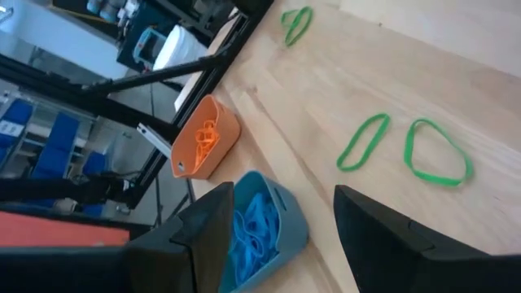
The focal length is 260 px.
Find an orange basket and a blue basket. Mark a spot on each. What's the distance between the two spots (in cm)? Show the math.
Orange basket: at (180, 161), depth ≈ 53.2 cm
Blue basket: at (254, 183), depth ≈ 32.8 cm
Difference in the image plane ≈ 15.5 cm
Depth difference = 53.2 - 32.8 = 20.4 cm
Straight-line distance = √(difference in the image plane² + depth difference²) = √(15.5² + 20.4²) = 25.6 cm
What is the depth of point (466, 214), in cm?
20.4
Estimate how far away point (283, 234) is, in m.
0.26
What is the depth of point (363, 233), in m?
0.08
